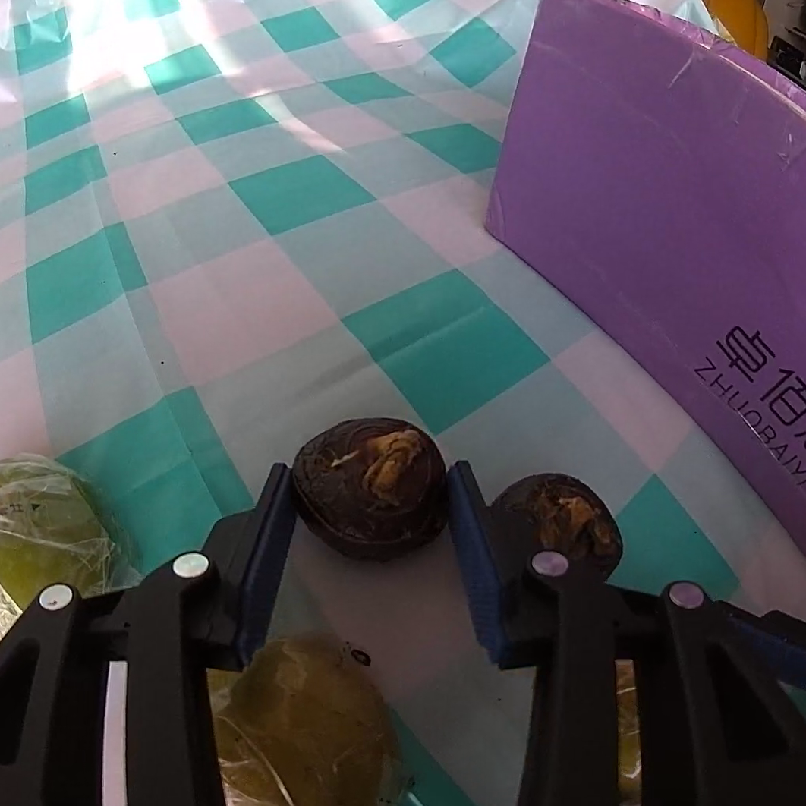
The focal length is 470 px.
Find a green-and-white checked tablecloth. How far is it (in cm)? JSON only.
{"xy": [222, 166], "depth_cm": 23.4}
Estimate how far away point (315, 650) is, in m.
0.09
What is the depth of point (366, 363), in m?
0.16
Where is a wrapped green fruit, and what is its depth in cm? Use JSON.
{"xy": [19, 538], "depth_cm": 8.2}
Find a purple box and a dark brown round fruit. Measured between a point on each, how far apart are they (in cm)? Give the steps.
Purple box: at (716, 228), depth ≈ 10.8 cm
Dark brown round fruit: at (370, 497), depth ≈ 10.7 cm
Gap across the image ≈ 12.6 cm
Depth gap = 10.8 - 10.7 = 0.1 cm
Straight-line distance = √(gap across the image² + depth gap²) = √(12.6² + 0.1²) = 12.6 cm
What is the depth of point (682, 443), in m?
0.15
